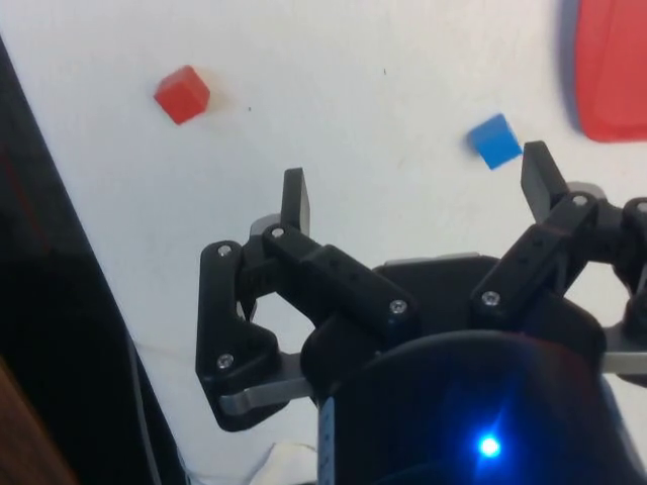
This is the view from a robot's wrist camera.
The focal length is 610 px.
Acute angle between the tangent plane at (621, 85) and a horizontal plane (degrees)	3
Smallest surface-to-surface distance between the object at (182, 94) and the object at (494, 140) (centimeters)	21.3
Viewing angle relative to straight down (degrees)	39
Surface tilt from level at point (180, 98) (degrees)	1
